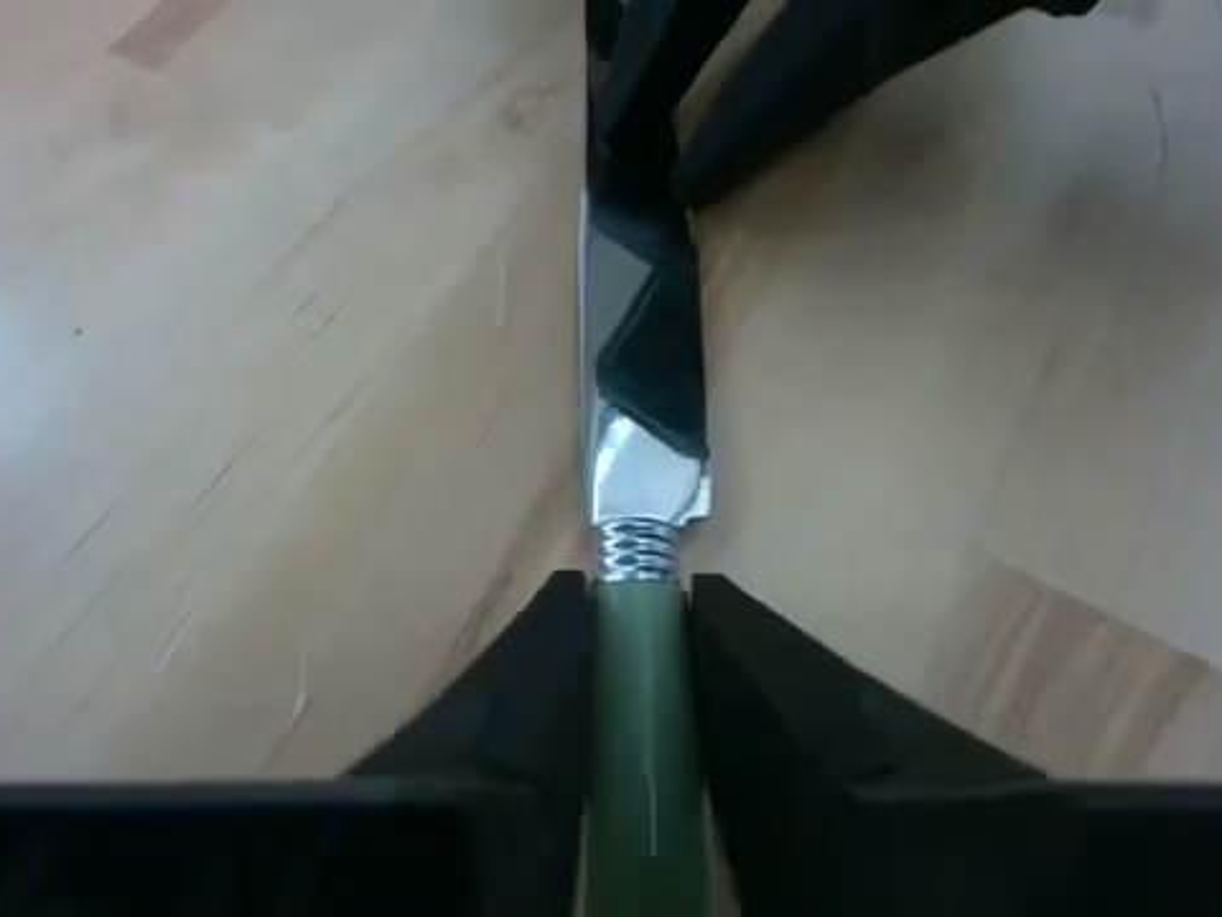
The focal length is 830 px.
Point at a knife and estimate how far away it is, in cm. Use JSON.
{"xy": [645, 454], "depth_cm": 9.5}
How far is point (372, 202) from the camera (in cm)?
11.8
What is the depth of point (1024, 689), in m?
0.088
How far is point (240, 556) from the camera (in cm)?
9.9
